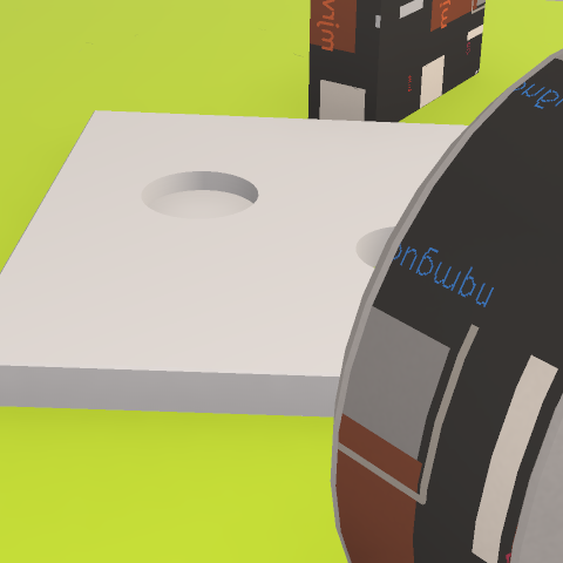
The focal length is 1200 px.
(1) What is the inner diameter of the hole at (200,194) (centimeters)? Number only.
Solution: 3
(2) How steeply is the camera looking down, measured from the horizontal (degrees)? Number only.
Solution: 28
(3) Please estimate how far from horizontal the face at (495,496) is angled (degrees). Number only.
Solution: 79
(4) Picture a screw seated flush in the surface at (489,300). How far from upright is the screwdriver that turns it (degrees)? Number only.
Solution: 59
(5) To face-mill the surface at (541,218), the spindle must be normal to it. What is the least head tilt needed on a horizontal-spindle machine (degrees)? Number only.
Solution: 51
